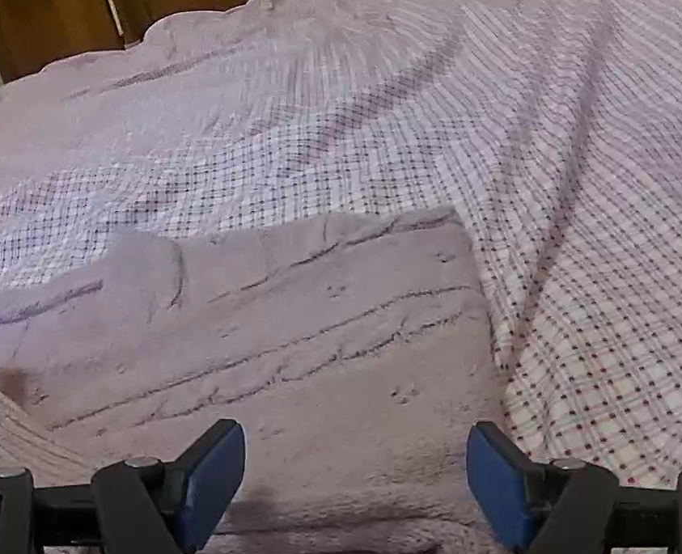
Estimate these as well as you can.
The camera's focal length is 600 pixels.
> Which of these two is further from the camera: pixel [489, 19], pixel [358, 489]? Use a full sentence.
For pixel [489, 19] versus pixel [358, 489], the deeper object is pixel [489, 19].
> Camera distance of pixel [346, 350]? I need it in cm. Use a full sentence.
The camera sees pixel [346, 350] at a depth of 21.8 centimeters.
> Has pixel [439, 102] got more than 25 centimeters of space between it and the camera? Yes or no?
Yes.
